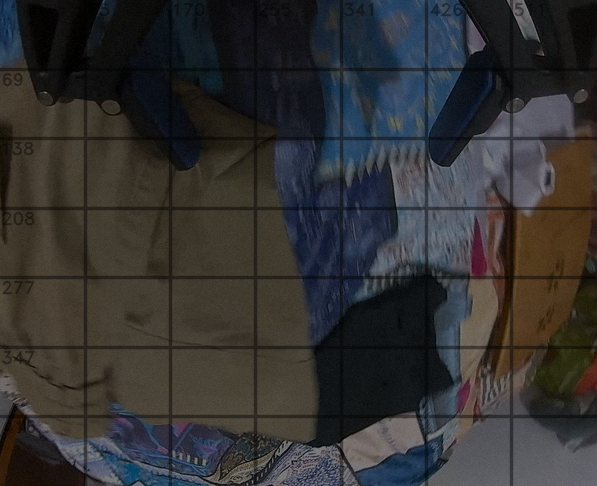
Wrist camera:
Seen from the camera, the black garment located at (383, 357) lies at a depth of 311 millimetres.
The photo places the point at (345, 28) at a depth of 123 millimetres.
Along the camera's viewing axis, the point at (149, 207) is 106 millimetres out.
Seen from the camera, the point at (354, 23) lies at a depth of 124 millimetres.
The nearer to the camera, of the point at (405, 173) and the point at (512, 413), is the point at (405, 173).
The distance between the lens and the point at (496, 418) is 951 millimetres.
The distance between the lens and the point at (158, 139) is 80 millimetres.
